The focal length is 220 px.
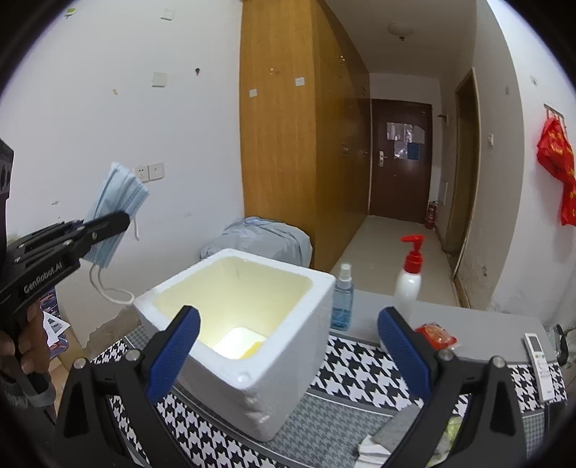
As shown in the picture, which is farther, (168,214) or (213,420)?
(168,214)

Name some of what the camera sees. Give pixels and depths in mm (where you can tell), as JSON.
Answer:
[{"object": "remote", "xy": [540, 364]}, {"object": "blue spray bottle", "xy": [342, 299], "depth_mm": 355}, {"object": "white pump bottle", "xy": [409, 281], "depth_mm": 270}, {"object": "houndstooth cloth", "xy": [353, 364], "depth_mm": 301}, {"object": "red packet", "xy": [436, 333], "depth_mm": 303}, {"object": "white foam box", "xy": [324, 288], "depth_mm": 231}]

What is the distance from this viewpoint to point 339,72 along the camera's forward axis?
140.4cm

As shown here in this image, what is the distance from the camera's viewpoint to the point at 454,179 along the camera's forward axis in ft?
6.538

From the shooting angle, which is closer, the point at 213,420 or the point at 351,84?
the point at 213,420

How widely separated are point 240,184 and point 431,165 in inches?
118.66

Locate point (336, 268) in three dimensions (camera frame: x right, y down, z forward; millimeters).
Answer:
(451, 223, 2040)

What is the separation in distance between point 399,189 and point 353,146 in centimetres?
162.2

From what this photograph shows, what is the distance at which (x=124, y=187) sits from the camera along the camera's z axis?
0.467ft

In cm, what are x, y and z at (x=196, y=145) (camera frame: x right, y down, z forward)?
(-54.3, -59.1, 113.3)

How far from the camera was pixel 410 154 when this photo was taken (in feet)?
9.564

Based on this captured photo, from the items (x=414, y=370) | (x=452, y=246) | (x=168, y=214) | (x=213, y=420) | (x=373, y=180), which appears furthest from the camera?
(x=373, y=180)

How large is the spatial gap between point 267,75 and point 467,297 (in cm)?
218.4

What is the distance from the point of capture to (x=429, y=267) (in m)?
1.953

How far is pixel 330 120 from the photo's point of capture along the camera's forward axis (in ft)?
4.487

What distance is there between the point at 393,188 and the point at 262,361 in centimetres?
370.9

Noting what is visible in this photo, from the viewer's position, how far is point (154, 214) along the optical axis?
3.261ft

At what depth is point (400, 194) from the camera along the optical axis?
10.629ft
